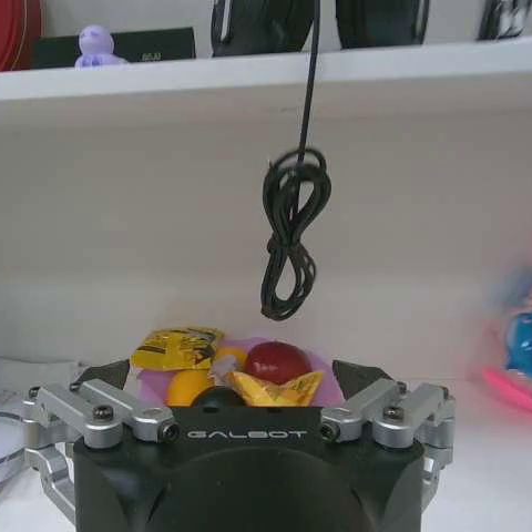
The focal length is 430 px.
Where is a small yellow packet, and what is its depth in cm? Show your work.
Pixel: (258, 392)
Opposite edges: (235, 389), (317, 389)
Apparent size = 317 − 235 = 82 px
True size ≈ 8.0 cm
Distance = focal length × true size ÷ apparent size = 430 × 8.0 ÷ 82 = 42.0 cm
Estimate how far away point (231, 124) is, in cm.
51.3
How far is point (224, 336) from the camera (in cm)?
57.3
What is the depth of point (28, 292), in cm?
59.5
